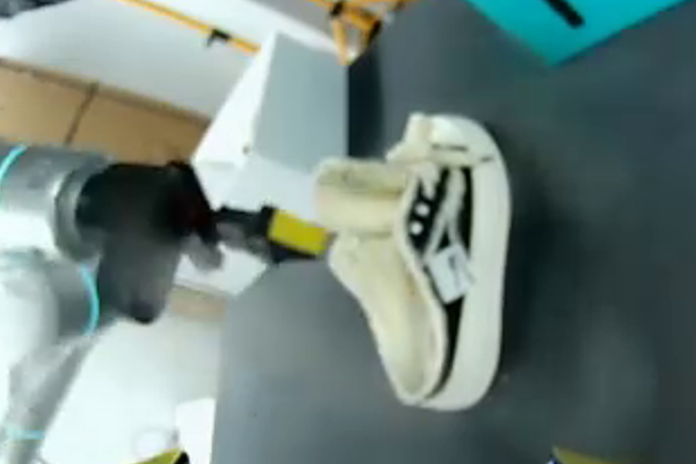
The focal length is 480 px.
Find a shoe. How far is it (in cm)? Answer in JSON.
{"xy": [417, 219], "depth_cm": 33.1}
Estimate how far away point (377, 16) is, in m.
2.340
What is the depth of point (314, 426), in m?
0.540
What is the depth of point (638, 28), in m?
0.293
